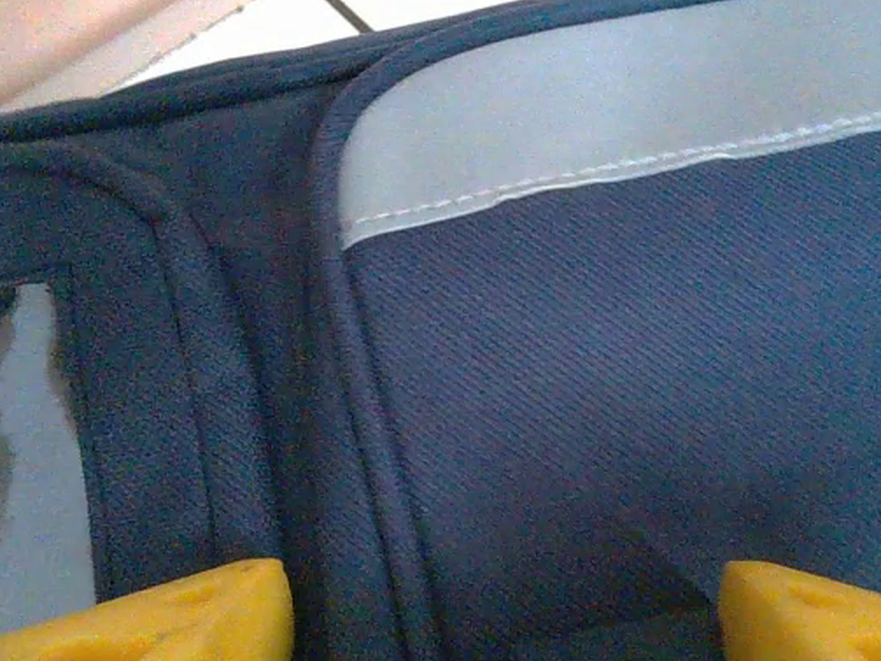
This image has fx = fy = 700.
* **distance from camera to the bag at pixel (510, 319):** 10.1 cm.
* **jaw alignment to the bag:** 0.2 cm right and 3.0 cm up.
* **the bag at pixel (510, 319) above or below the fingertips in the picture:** Above.
